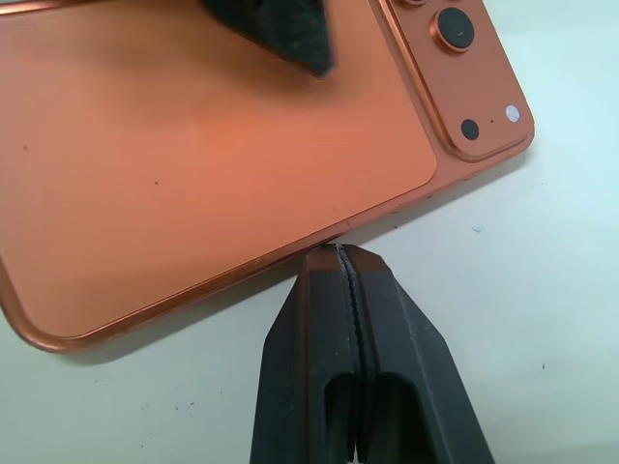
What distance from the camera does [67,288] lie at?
0.256ft

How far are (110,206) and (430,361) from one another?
0.071 meters

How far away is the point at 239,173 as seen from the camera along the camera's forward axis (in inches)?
3.59

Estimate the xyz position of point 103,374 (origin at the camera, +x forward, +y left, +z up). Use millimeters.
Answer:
(87, 46, -33)

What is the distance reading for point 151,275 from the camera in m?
0.082

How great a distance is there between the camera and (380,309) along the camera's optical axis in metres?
0.067

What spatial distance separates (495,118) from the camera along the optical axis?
0.119 metres

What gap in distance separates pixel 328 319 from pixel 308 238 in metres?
0.032

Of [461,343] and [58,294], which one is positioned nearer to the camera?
[58,294]

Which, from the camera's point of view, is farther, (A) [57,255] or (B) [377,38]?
(B) [377,38]

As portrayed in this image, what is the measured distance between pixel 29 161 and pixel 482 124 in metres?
0.121

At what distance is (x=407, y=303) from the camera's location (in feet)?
0.231

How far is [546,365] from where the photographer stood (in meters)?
0.109

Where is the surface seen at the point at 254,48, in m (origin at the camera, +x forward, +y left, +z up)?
(0.098, 0.013, 0.047)

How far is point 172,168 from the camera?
0.286 feet

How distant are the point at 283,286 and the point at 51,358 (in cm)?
5.6

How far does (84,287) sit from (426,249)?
0.093 meters

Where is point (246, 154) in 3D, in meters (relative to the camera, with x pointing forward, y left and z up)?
(0.092, 0.014, 0.019)

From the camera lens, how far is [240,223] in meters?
0.089

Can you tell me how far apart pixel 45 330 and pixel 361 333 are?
0.063 m
